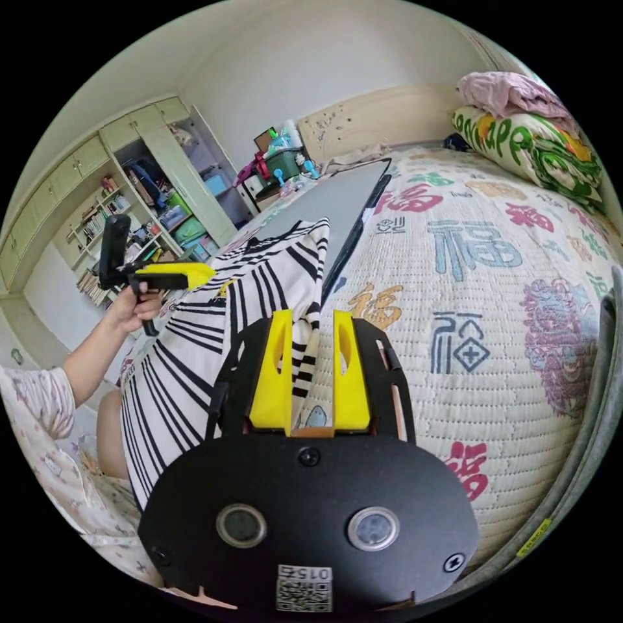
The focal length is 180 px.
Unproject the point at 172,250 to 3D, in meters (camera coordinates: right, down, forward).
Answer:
(-2.248, -1.071, 2.320)

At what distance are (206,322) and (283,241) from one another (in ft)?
1.052

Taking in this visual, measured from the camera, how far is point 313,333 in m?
0.254

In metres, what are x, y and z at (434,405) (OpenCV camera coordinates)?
(0.122, 0.087, 0.148)

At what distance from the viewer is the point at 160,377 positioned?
380 mm

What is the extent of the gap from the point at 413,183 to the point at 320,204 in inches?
14.91

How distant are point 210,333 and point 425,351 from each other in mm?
405

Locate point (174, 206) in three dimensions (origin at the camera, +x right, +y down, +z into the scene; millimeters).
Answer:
(-2303, -1855, 2194)

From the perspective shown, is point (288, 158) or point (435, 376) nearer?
point (435, 376)

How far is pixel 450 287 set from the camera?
0.716 ft

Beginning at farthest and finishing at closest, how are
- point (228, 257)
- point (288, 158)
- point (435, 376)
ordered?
point (288, 158), point (228, 257), point (435, 376)

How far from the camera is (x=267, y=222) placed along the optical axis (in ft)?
3.096

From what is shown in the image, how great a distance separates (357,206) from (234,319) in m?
0.478

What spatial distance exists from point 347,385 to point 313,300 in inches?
8.43

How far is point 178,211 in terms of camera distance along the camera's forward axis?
221.3cm

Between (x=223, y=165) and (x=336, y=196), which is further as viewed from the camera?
(x=223, y=165)

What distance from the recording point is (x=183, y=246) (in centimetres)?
250.2

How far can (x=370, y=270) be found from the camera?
307 mm

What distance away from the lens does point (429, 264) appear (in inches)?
10.27

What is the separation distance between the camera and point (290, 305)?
28.8cm

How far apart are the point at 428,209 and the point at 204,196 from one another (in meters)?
3.462

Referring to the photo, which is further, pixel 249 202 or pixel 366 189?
pixel 249 202

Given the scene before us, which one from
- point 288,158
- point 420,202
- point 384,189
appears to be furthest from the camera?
point 288,158
